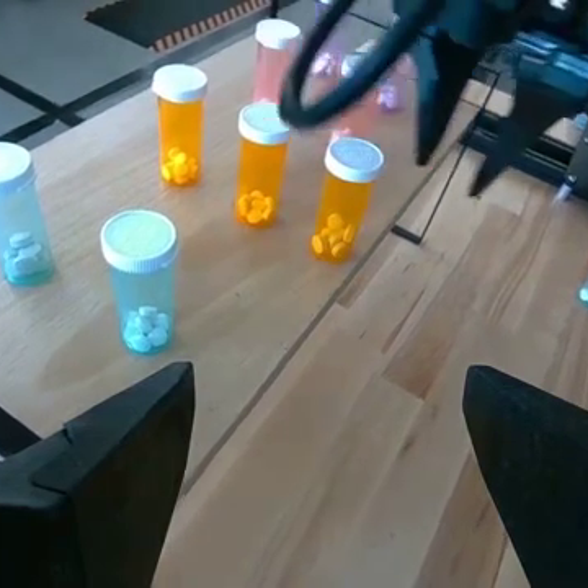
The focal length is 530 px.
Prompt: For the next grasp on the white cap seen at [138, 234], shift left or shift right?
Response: I'm going with left.

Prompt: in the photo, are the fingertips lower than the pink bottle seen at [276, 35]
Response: Yes.

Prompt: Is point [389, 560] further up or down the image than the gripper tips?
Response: In the image, point [389, 560] appears further down.

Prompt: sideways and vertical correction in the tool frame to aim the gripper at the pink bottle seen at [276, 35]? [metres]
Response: Go 0.021m to the left and 0.097m up.

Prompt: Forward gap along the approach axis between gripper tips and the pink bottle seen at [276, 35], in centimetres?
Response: Estimated 25.9cm.

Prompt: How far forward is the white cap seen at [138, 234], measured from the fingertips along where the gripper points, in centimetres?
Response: The white cap seen at [138, 234] is 9.0cm ahead.

